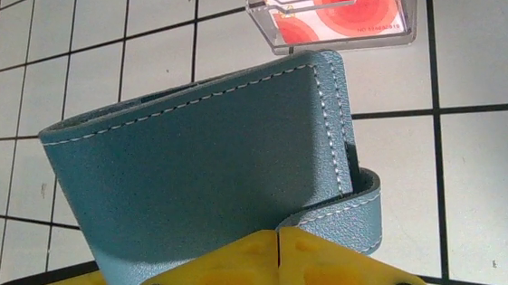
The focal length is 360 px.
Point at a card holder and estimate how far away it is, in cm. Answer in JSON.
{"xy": [171, 174], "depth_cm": 8.4}
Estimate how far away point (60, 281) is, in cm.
11.9
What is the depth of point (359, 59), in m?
0.249
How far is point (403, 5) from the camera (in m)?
0.216
